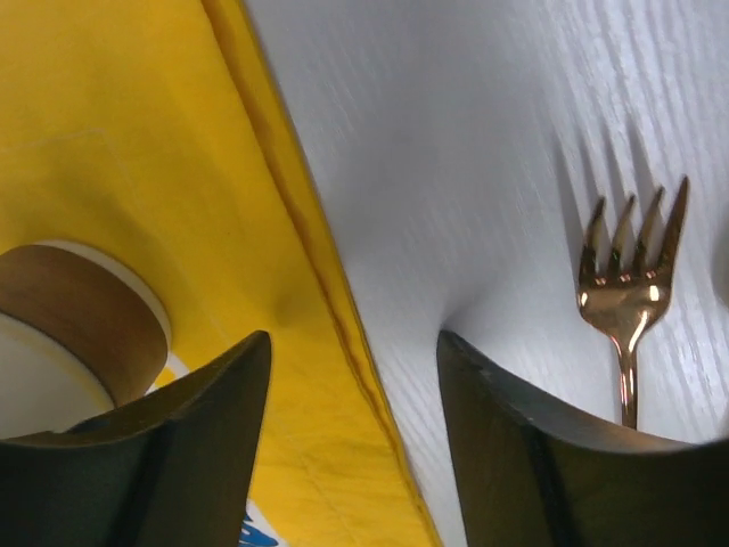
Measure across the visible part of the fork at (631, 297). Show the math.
Physical size ≈ 2.4 cm
Opposite edges: (578, 288), (668, 304)
Size in the image = √((668 − 578)² + (304 − 288)²) = 91 px
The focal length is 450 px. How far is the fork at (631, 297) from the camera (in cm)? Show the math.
Distance = focal length × physical size ÷ size in the image = 450 × 2.4 ÷ 91 = 11.9 cm
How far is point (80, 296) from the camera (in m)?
0.138
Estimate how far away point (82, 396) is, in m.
0.128
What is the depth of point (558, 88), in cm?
9.7
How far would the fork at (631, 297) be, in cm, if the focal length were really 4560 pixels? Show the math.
Distance = focal length × physical size ÷ size in the image = 4560 × 2.4 ÷ 91 = 120.3 cm
